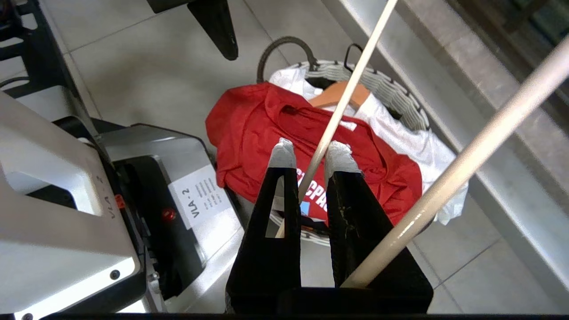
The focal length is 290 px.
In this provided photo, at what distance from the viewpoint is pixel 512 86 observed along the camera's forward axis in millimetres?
646

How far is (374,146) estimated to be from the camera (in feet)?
1.574

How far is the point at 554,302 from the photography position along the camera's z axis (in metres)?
0.764

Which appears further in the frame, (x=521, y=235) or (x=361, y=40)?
(x=361, y=40)

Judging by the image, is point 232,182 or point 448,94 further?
point 448,94

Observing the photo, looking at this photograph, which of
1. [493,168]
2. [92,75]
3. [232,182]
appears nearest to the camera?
[232,182]

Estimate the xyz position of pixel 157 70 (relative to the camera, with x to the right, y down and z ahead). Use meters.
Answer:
(-0.413, -0.289, 0.913)

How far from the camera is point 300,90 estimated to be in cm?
57.4

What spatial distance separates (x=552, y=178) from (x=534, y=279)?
0.361 metres

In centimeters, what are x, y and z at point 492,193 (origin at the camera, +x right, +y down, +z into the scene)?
(55.3, 8.7, 77.8)

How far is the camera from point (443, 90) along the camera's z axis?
2.514ft

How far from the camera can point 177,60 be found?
3.034 feet

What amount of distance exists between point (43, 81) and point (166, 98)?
36.6 cm

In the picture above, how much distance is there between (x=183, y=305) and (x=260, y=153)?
1.008 ft

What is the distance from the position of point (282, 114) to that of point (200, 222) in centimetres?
26.4

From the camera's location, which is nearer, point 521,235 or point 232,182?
point 232,182

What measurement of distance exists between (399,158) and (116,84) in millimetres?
868

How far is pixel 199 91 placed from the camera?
0.898 meters

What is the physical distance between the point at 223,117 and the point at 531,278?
912mm

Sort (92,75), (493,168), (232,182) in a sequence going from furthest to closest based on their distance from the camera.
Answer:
(92,75) > (493,168) > (232,182)

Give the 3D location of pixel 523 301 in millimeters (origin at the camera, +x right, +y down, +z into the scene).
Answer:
(629, 374, 768)

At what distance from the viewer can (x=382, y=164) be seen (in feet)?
1.485

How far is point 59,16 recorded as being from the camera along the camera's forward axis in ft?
3.120
